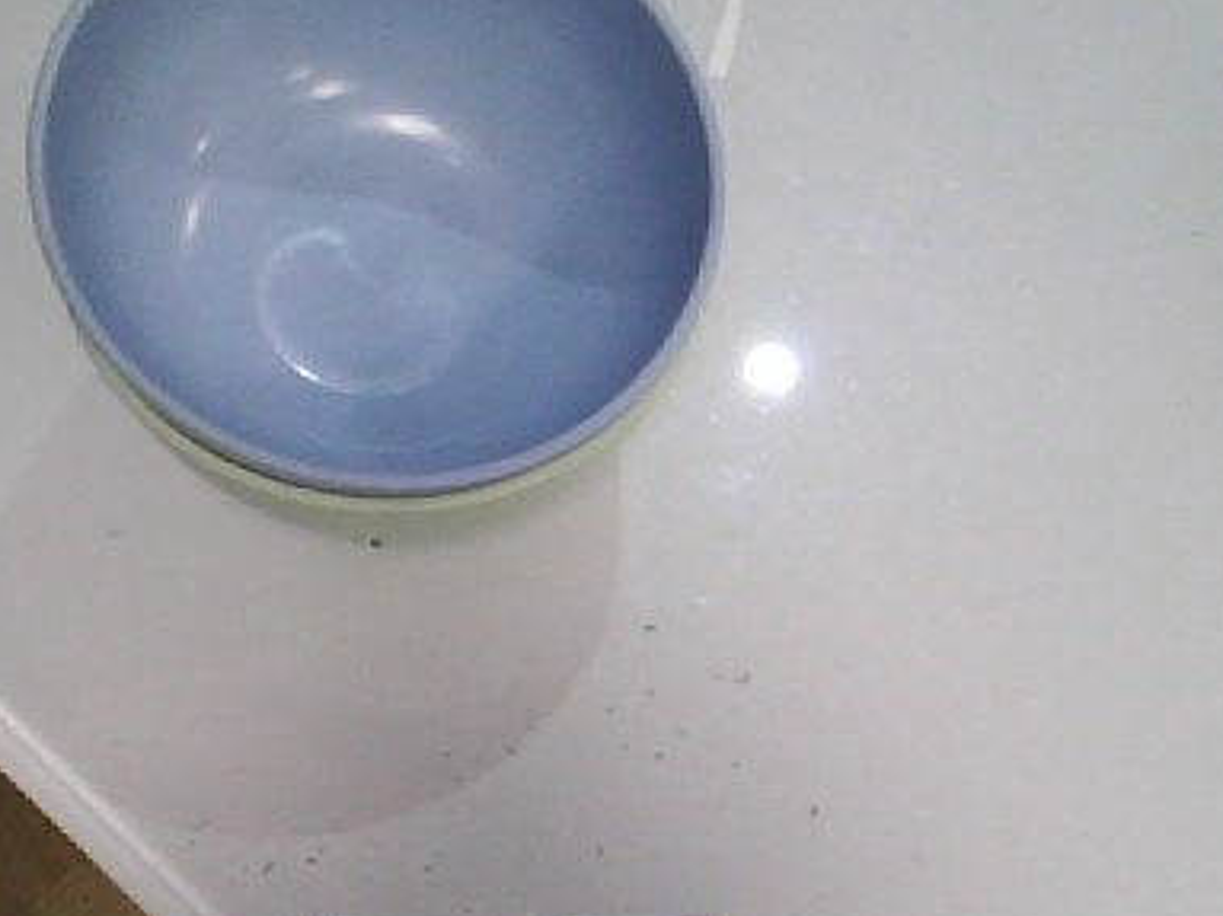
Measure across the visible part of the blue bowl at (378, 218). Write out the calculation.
Physical size ≈ 13.4 cm
Edges: (33, 194), (716, 194)
Size in the image = 716 − 33 = 683 px
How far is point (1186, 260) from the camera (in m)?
0.397
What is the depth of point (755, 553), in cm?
36.2
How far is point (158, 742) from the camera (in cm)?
34.0
